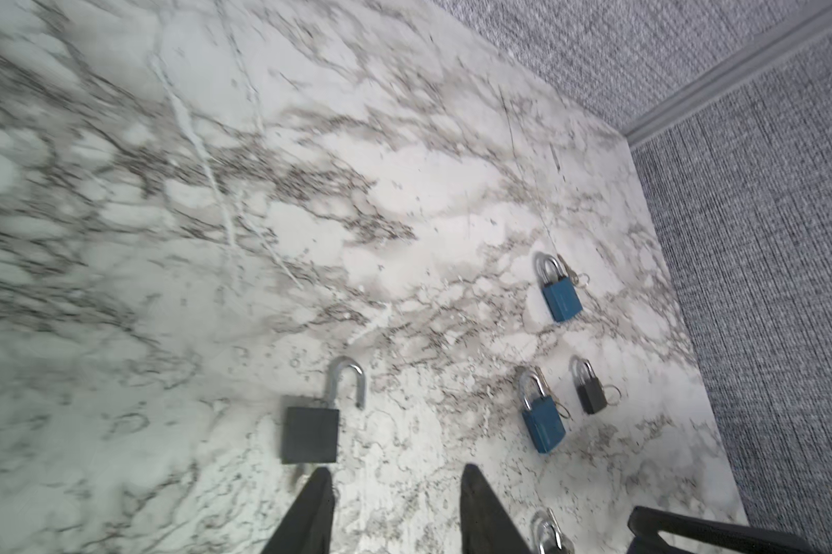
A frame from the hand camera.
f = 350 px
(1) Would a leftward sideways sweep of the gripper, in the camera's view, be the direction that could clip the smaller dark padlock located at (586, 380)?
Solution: no
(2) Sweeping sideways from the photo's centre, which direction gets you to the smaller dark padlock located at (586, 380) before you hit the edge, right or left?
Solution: right
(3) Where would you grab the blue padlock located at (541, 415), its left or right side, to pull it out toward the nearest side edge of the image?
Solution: right
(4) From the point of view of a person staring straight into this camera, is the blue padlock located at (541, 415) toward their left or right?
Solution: left
